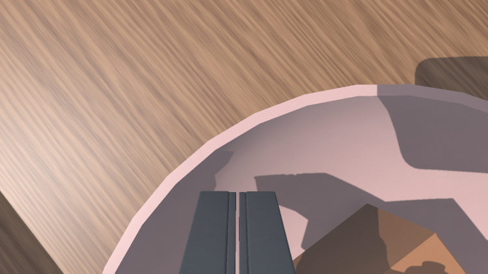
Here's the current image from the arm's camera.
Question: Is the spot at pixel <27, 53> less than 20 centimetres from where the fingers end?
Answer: Yes.

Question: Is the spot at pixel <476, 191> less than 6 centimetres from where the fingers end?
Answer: No.

